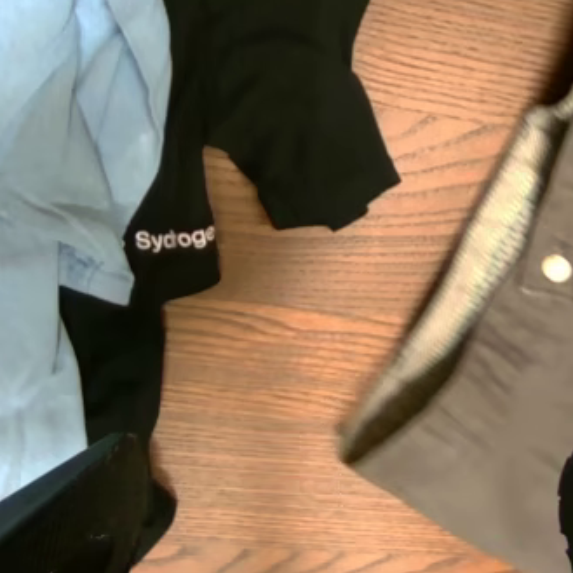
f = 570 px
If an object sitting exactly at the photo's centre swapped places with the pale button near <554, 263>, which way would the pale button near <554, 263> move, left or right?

left

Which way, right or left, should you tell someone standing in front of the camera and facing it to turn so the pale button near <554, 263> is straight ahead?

left

